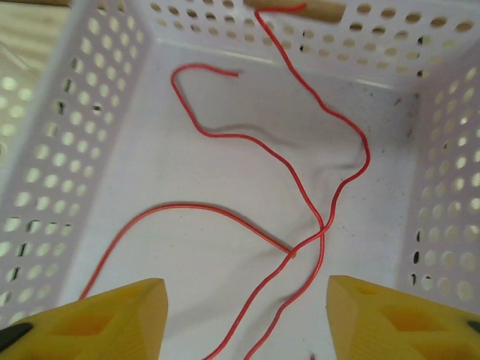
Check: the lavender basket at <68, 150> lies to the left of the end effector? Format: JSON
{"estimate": true}

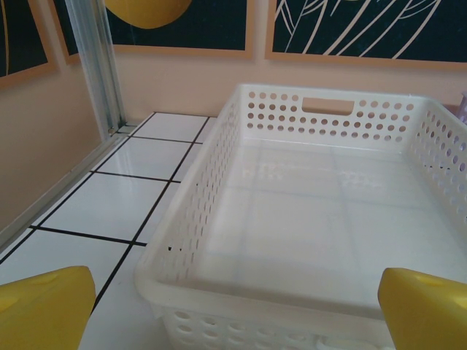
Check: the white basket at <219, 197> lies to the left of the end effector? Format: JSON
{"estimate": true}

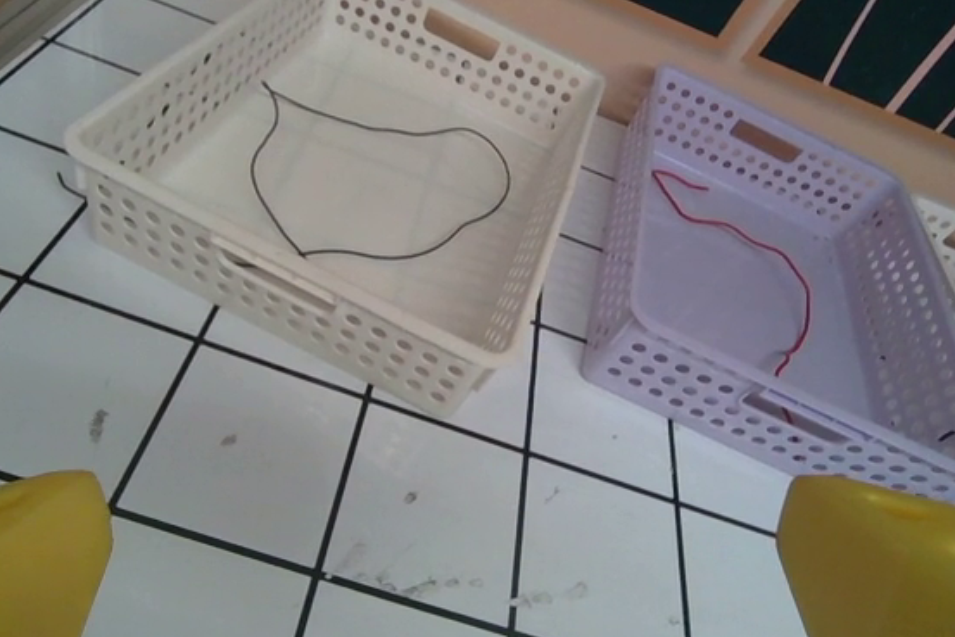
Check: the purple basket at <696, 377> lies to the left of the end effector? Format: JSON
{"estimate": false}

